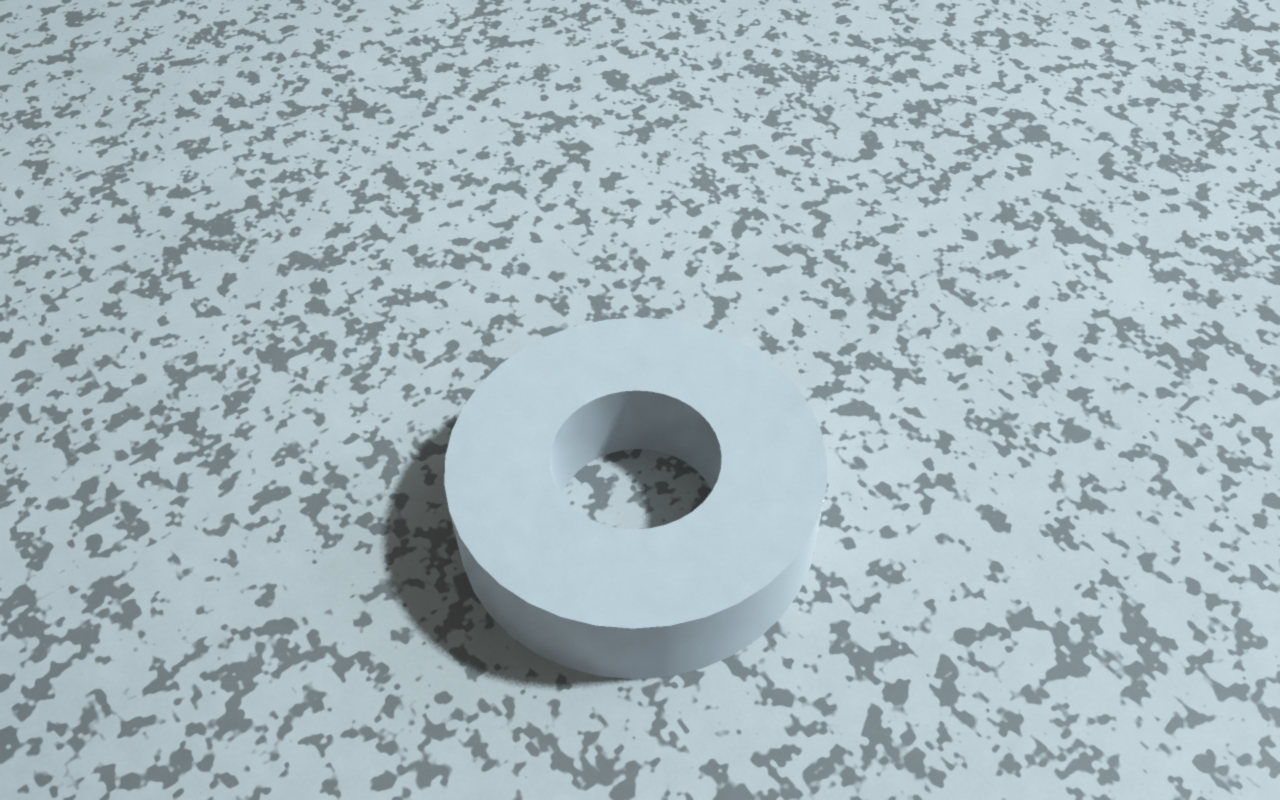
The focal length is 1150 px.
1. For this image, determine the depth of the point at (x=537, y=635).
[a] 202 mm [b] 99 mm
[a] 202 mm
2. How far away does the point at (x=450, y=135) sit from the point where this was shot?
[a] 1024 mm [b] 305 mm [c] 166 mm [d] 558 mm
[b] 305 mm
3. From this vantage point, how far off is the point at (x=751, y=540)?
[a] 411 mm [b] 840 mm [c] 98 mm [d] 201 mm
[d] 201 mm
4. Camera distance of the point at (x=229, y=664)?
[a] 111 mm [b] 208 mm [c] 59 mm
[b] 208 mm
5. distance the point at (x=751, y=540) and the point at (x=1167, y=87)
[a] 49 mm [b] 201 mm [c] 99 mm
[b] 201 mm
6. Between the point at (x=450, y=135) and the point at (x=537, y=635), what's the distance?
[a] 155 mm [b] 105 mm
[a] 155 mm
